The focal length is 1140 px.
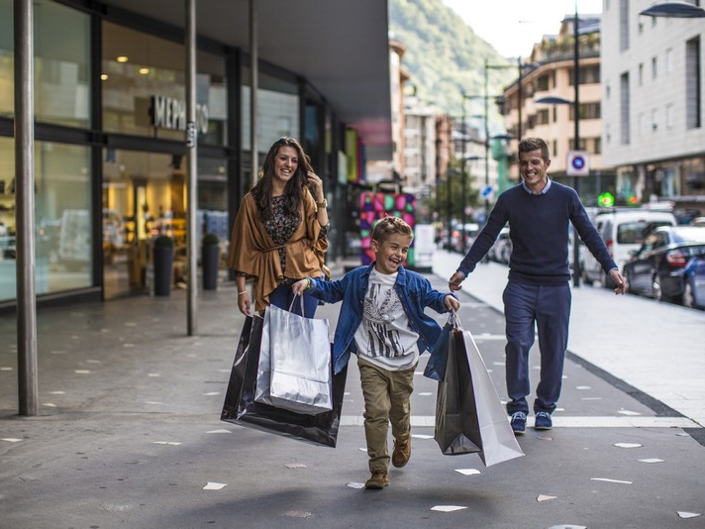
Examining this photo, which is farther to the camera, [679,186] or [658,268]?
[679,186]

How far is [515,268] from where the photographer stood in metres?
7.60

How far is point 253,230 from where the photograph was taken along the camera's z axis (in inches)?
283

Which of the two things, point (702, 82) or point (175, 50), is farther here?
point (702, 82)

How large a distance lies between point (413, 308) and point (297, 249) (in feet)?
4.58

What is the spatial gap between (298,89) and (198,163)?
24.9 feet

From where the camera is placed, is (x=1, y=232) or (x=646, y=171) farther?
(x=646, y=171)

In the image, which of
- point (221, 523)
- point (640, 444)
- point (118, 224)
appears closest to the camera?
point (221, 523)

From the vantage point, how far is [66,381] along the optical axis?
10.00 m

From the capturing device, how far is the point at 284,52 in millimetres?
27193

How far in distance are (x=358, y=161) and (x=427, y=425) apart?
153 ft

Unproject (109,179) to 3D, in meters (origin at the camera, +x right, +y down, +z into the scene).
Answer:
(-4.47, -1.56, 21.10)

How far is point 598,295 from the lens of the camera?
23.0 metres

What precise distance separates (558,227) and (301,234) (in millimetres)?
1704

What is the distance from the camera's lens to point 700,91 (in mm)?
51282

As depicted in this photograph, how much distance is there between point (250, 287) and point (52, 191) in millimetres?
6664

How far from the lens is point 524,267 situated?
756 centimetres

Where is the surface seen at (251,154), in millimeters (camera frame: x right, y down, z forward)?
(-1668, -1833, 19006)

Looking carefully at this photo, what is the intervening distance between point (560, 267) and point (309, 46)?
64.0 feet

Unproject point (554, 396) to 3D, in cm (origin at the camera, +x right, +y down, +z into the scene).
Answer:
(134, 87, 755)

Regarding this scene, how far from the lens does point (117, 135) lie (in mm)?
20913

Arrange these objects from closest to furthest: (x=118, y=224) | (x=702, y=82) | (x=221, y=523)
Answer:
(x=221, y=523) < (x=118, y=224) < (x=702, y=82)

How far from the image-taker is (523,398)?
7471 millimetres
